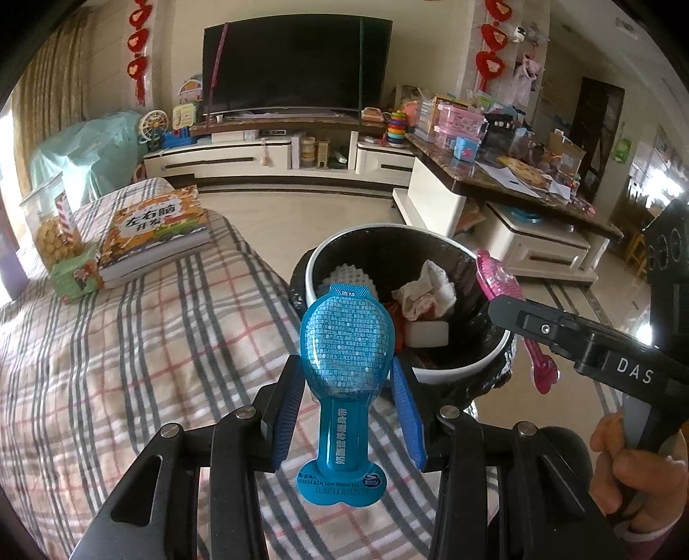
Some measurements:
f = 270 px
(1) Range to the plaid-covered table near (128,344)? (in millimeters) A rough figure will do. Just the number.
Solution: 184
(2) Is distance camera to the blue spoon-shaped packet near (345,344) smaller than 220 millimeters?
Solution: Yes.
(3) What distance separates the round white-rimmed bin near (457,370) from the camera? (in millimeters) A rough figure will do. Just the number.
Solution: 175
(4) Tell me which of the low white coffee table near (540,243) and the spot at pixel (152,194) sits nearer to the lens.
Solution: spot at pixel (152,194)
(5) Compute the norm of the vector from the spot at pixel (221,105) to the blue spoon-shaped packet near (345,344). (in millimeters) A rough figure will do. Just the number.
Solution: 1898
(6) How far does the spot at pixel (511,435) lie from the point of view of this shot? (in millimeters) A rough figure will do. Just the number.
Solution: 65
